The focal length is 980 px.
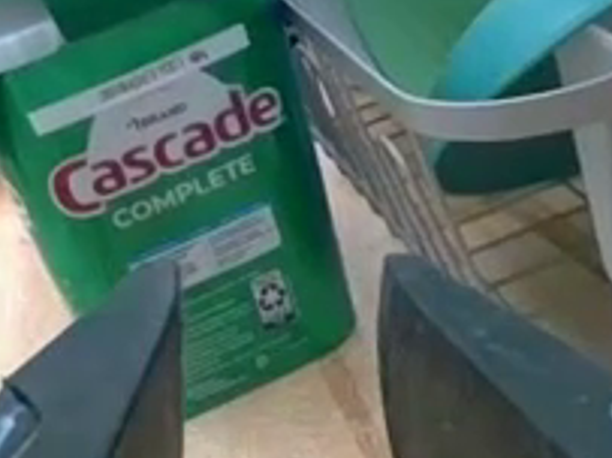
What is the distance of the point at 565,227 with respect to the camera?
1.472 ft

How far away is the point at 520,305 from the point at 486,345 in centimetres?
33.0

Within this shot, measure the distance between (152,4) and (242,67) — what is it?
0.04 m

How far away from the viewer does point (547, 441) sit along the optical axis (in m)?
0.07

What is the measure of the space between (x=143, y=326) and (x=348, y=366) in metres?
0.33

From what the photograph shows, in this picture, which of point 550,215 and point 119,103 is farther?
point 550,215

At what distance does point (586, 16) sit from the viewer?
0.25m

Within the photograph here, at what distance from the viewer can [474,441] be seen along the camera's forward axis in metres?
0.08

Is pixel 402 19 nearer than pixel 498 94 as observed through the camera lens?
No

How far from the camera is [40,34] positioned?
311mm

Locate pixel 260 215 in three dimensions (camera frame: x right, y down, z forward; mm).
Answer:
(-18, -6, 377)

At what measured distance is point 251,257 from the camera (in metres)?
0.38

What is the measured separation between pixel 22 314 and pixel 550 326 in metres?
0.28

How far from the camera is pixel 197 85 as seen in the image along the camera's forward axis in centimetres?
34.5

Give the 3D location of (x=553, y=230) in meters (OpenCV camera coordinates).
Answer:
(0.107, 0.000, 0.449)

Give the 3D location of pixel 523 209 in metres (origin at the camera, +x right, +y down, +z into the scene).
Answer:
(0.099, -0.010, 0.471)

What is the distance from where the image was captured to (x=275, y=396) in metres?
0.40

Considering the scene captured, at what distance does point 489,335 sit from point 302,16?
0.27m

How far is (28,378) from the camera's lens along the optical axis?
2.96 inches
